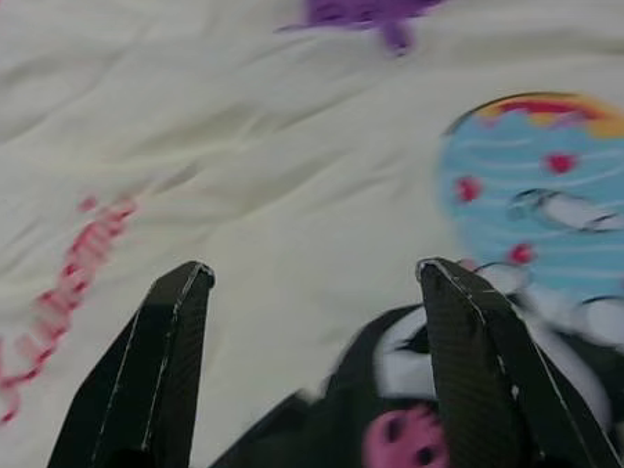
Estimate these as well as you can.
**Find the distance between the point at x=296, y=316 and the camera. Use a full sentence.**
The z-distance from the camera to the point at x=296, y=316 is 274 millimetres.

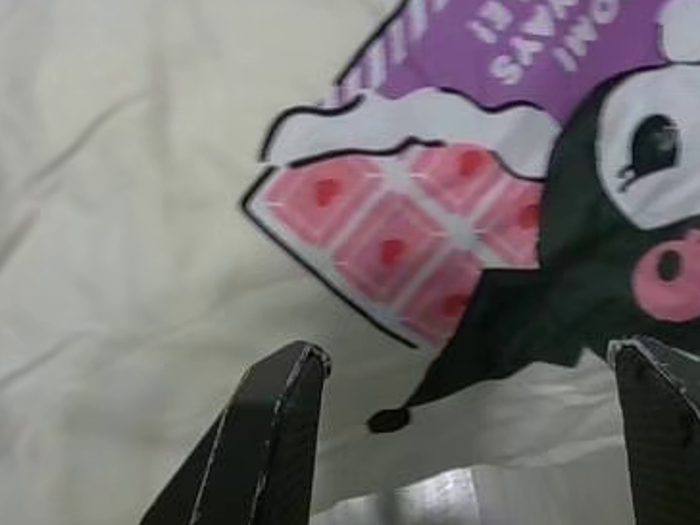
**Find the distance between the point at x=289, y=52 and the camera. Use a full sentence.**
The z-distance from the camera to the point at x=289, y=52 is 251 millimetres.

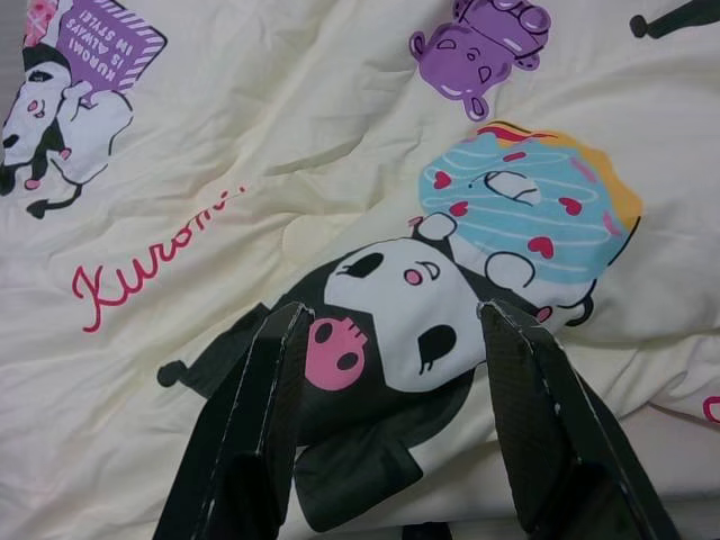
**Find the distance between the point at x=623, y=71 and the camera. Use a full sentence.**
The z-distance from the camera to the point at x=623, y=71 is 339 millimetres.

